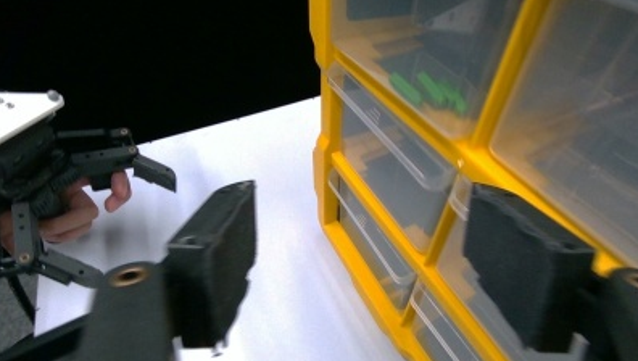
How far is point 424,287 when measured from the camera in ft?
0.721

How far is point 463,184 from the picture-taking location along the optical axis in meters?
0.157

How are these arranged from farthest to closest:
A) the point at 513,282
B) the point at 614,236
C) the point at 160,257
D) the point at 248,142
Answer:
1. the point at 248,142
2. the point at 160,257
3. the point at 614,236
4. the point at 513,282

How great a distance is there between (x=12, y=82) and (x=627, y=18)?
114.4 cm

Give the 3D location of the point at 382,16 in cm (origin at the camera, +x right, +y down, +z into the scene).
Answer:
(3.3, -8.6, 18.2)

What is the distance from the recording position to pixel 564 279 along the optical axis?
0.067 metres

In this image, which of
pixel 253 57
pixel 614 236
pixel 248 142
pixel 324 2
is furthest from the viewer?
pixel 253 57

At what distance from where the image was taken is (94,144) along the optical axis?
0.303 metres

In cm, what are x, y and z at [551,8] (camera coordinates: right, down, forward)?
(7.3, -5.4, 10.7)

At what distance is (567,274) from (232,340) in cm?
29.7

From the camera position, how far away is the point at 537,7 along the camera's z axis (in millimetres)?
109

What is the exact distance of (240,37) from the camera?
984 millimetres

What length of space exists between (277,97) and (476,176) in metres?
1.083

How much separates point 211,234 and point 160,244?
344 millimetres

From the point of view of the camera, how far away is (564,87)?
0.362ft

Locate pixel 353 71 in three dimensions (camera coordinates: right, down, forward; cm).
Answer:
(2.2, -6.7, 21.6)

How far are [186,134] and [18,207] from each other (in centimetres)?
25.4

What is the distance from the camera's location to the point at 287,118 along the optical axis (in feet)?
1.711

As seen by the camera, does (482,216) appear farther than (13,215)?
No

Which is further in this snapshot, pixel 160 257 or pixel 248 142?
pixel 248 142

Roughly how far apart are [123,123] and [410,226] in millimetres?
1061

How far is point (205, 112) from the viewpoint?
3.662 ft

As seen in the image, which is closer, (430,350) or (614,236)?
(614,236)
